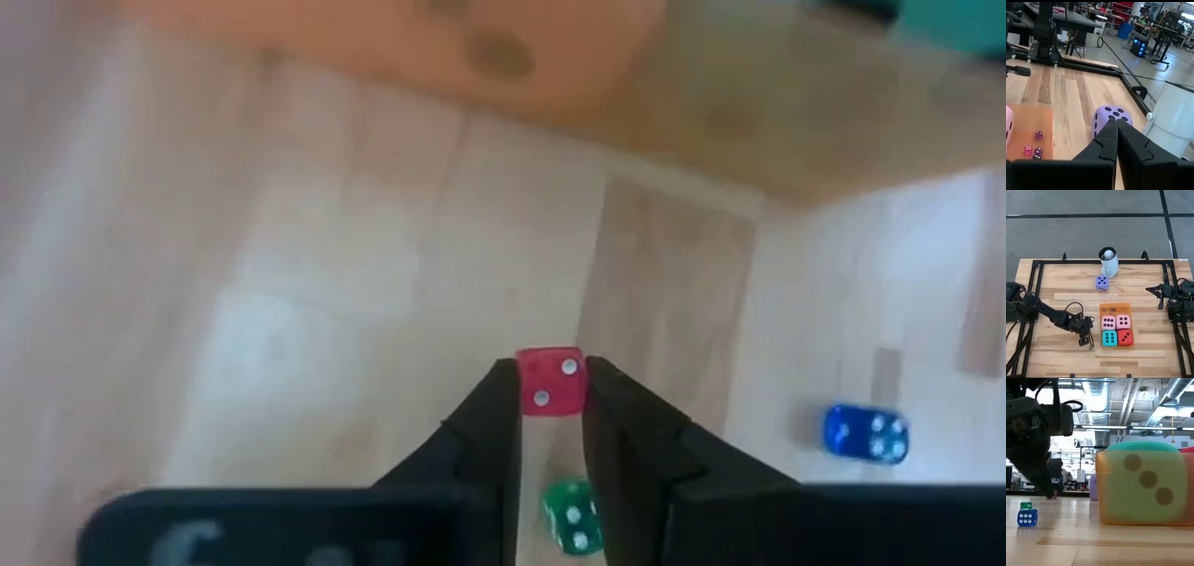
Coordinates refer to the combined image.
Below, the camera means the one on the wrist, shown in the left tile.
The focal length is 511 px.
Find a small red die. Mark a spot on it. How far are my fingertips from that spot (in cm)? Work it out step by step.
Where the fingertips would meet: at (553, 377), depth ≈ 11.0 cm
Small red die: at (549, 379), depth ≈ 10.2 cm
Forward = object depth − fingertip depth = 10.2 − 11.0 = -0.8 cm
Right of the fingertips ≈ -0.1 cm
Down from the fingertips ≈ -0.1 cm
Total distance = √(forward² + right² + down²) = √((-0.8)² + (-0.1)² + (-0.1)²) = 0.8 cm
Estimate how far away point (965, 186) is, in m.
0.163
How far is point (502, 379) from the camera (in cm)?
9.4
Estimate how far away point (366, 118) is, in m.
0.135
